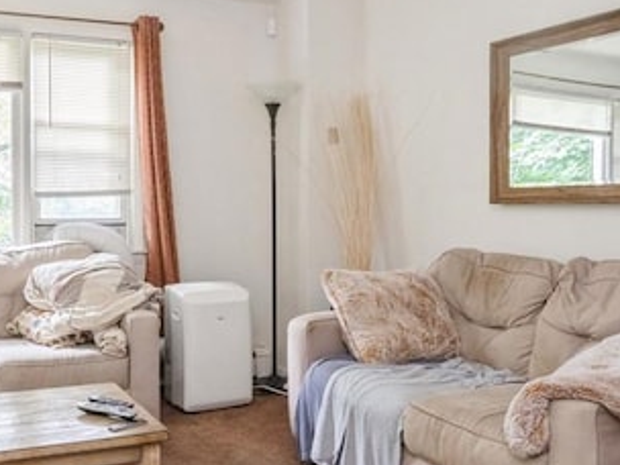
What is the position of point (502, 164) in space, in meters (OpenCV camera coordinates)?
(0.90, -0.33, 3.63)

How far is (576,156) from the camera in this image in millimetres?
3333

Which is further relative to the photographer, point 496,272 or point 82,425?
point 496,272

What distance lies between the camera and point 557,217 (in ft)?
11.2

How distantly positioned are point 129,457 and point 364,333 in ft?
4.17

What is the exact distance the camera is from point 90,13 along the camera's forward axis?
13.4 feet

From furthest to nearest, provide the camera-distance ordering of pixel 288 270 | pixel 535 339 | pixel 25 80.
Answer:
pixel 288 270 > pixel 25 80 > pixel 535 339

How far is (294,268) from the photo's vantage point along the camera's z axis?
15.2ft

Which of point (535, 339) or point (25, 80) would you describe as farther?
point (25, 80)

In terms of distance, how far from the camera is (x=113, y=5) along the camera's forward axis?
4.17m

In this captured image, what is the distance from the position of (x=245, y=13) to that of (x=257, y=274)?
5.54ft

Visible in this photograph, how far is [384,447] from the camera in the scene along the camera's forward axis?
2.67m

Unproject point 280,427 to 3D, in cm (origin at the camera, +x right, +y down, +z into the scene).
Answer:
(-16, 96, 365)

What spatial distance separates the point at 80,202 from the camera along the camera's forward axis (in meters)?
4.13

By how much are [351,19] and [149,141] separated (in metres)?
1.47

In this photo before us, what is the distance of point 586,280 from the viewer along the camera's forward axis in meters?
3.00

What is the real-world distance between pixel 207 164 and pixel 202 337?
1187mm

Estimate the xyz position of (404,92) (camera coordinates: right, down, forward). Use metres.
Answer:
(0.52, -0.80, 4.23)

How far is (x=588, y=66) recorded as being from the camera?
3.27 metres

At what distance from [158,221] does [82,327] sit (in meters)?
1.10

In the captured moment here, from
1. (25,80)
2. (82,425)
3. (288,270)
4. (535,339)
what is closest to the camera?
(82,425)

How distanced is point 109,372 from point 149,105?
169 cm

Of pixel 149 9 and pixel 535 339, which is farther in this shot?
pixel 149 9
